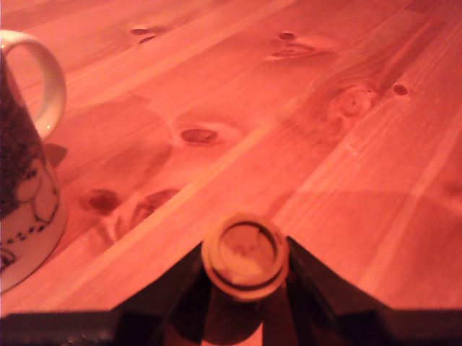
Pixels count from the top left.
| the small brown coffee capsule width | 1.1 in |
